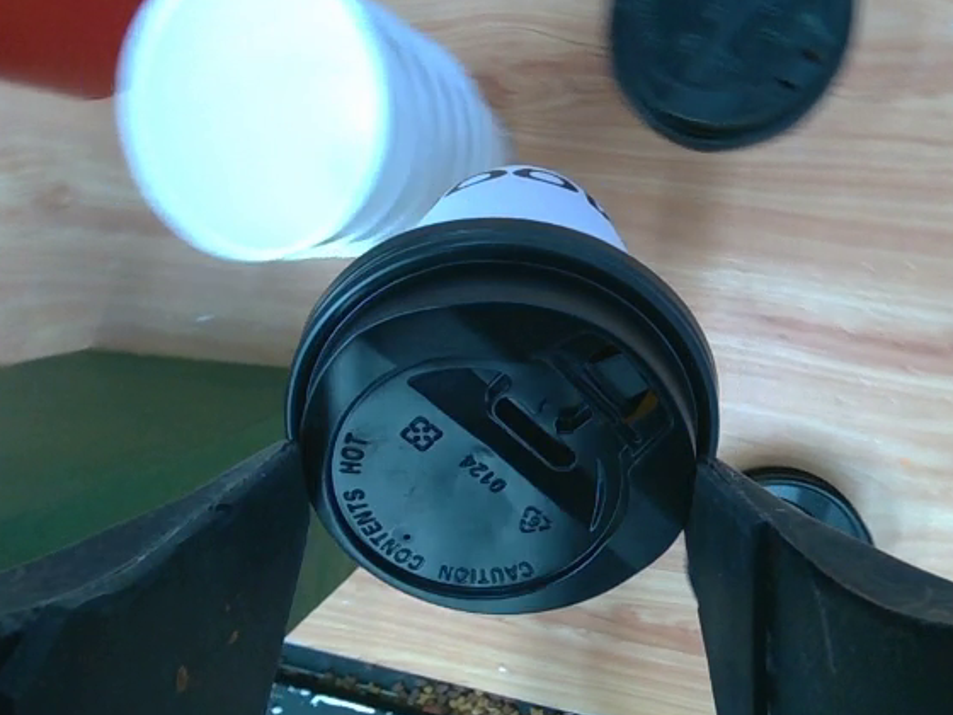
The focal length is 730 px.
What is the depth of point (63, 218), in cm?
46.6
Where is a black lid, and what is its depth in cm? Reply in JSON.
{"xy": [730, 34], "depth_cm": 25.3}
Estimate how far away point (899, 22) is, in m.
0.34
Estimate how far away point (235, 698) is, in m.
0.11
